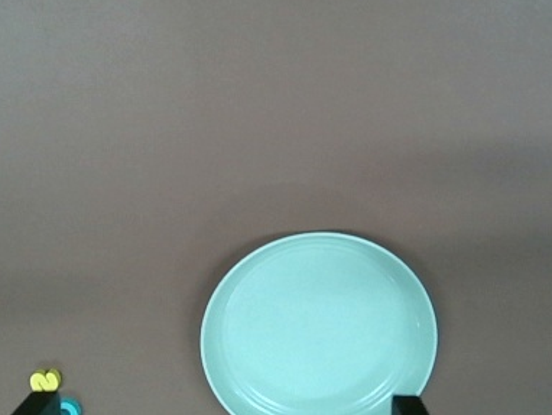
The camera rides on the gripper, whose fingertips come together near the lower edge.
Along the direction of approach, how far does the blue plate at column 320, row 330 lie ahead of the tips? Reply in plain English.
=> The fingertips would draw level with the blue plate at column 320, row 330 after a forward move of 0.315 meters.
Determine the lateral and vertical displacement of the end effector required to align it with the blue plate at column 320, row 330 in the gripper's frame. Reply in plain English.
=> To line the gripper up with the blue plate at column 320, row 330 in its own frame, it should move 0.059 meters to the right and 0.088 meters down.
